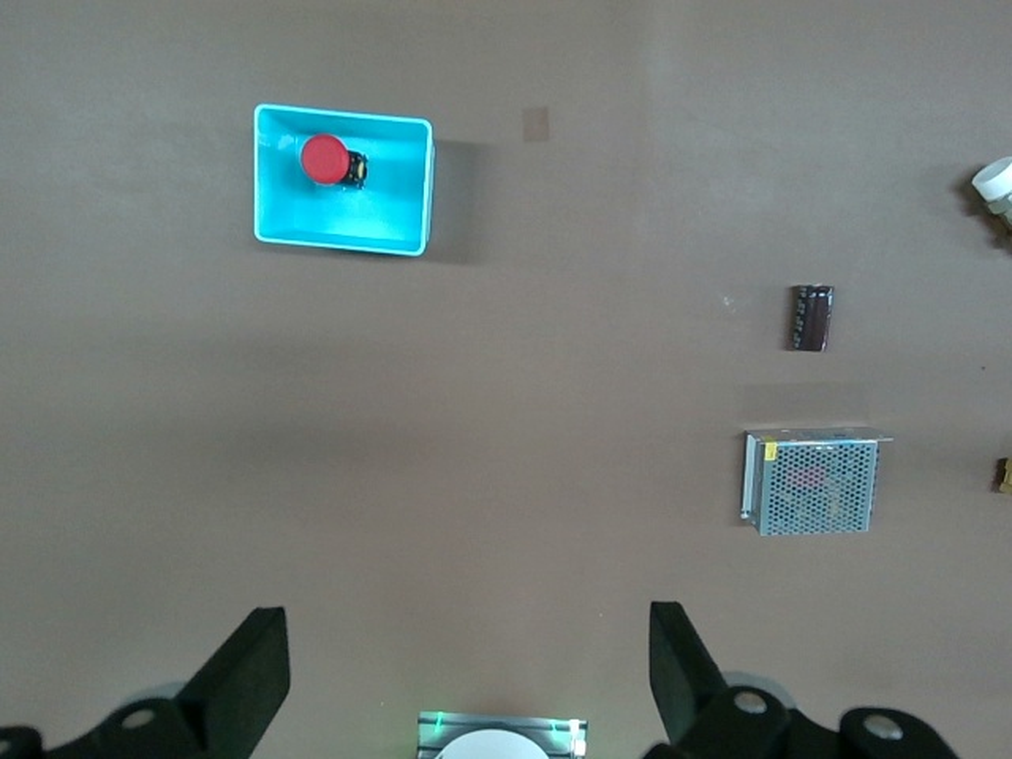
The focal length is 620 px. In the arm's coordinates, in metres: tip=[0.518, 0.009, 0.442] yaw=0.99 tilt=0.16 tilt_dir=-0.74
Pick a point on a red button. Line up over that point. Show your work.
Red button: at (324, 154)
Going straight down, the gripper lands at: (511, 338)
Error right in the image ≈ -0.147 m
Error up in the image ≈ 0.168 m
Image right, in the arm's axes = (cos(yaw), sin(yaw)) = (cos(0.99), sin(0.99)) = (0.549, 0.836)
Image up, in the arm's axes = (-sin(yaw), cos(yaw)) = (-0.836, 0.549)
Move = error right × image right + error up × image up = -0.147 × (0.549, 0.836) + 0.168 × (-0.836, 0.549) = (-0.221, -0.031) m
Target = tip + move = (0.518, 0.009) + (-0.221, -0.031) = (0.297, -0.022) m
Length of the move = √((-0.221)² + (-0.031)²) = 0.223 m
Lined up already (within 0.02 m)? 0.223 ≥ 0.02, so no
